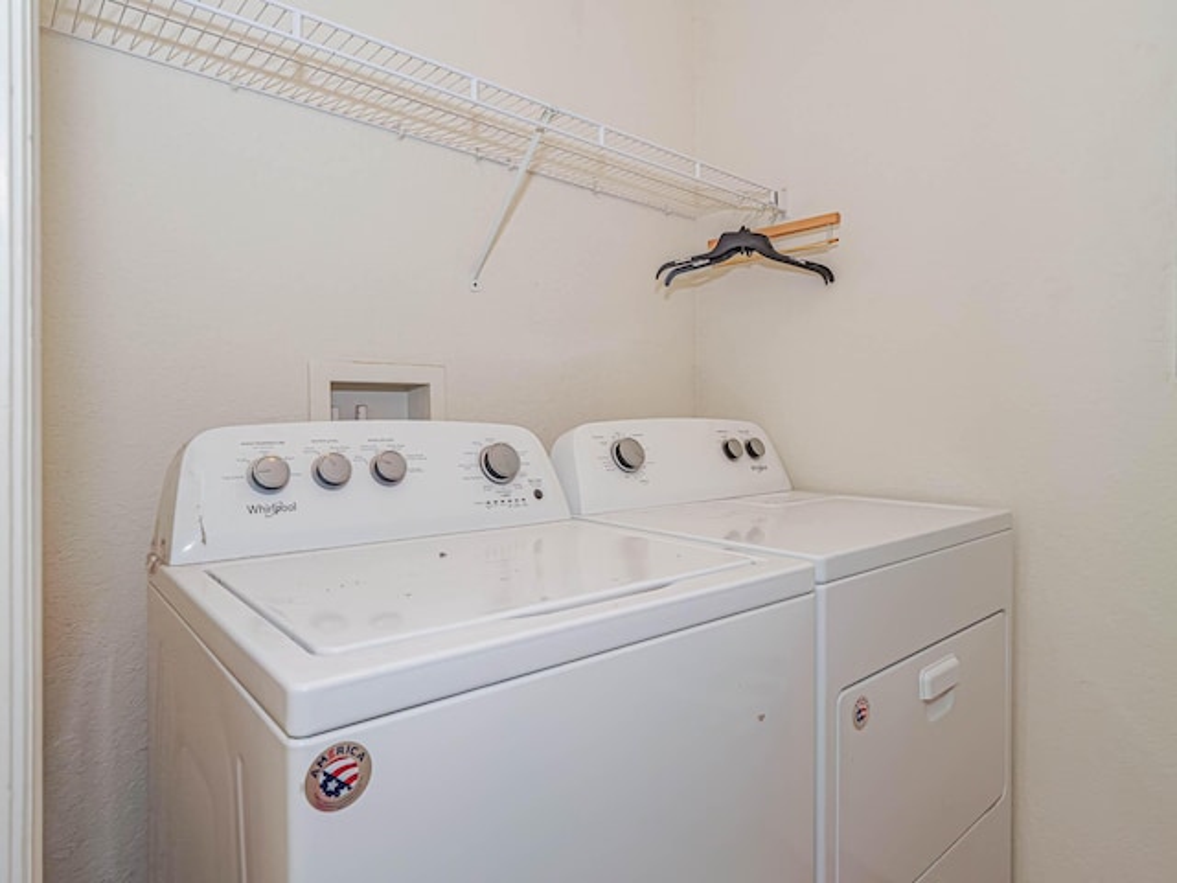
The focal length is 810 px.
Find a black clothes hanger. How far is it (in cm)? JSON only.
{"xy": [740, 247], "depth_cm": 167.0}
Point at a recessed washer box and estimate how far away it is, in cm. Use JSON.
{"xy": [376, 390], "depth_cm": 147.5}
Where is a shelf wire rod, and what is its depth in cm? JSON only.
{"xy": [508, 205], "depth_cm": 151.9}
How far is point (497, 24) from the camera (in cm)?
156.3
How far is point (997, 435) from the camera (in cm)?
145.6
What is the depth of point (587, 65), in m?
1.73
